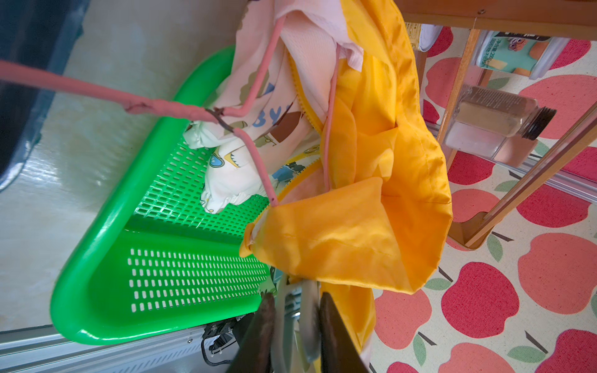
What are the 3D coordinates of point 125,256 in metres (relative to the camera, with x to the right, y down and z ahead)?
(-0.183, 0.075, 0.226)

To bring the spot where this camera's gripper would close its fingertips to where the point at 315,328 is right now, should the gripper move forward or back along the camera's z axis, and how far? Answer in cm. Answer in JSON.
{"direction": "back", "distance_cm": 2.0}

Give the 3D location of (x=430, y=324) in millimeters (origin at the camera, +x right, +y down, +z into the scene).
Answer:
(386, 378, 591)

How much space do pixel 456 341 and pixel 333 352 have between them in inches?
29.04

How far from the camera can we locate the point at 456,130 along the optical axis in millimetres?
367

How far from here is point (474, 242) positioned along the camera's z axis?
51.3cm

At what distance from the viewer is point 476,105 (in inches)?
12.61

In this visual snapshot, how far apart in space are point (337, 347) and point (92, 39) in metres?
0.237

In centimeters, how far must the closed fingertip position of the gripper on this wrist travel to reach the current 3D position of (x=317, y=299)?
1.6

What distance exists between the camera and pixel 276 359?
68 mm

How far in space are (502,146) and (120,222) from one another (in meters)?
0.501

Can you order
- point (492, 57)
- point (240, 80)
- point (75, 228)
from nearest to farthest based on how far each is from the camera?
1. point (240, 80)
2. point (75, 228)
3. point (492, 57)

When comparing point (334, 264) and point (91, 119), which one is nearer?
point (334, 264)

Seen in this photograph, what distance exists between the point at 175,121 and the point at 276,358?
12.9cm

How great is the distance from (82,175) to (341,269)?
23.9 cm

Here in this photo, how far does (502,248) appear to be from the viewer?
57.4 centimetres

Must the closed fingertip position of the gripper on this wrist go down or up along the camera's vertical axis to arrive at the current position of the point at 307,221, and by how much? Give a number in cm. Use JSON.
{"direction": "up", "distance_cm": 3.3}

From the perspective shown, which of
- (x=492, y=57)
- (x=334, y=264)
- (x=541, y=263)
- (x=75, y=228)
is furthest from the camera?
(x=541, y=263)

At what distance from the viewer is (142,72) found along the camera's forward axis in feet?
0.598

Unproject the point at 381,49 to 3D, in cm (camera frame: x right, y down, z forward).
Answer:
(5.7, -8.2, 13.7)

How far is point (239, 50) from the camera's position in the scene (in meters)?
0.123

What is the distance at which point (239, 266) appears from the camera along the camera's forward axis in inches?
14.52

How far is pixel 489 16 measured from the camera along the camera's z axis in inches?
8.26

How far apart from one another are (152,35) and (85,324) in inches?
8.58

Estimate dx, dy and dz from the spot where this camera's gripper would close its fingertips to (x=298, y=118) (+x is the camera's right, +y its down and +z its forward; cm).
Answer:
(0.3, -9.5, 5.9)

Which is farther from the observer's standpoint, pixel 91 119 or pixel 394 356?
pixel 394 356

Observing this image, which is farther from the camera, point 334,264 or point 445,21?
point 445,21
